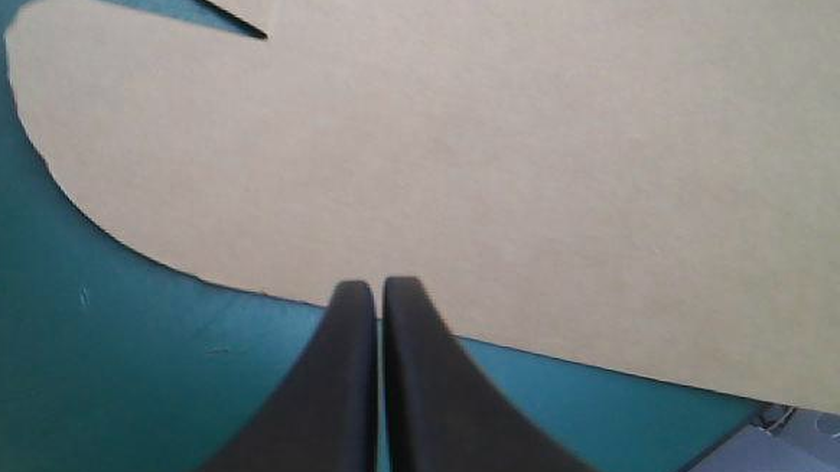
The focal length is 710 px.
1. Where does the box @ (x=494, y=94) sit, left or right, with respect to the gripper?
Easy: right.
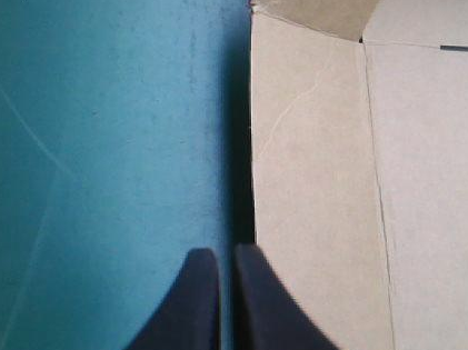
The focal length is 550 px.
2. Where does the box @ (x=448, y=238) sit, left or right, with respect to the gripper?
Easy: right.
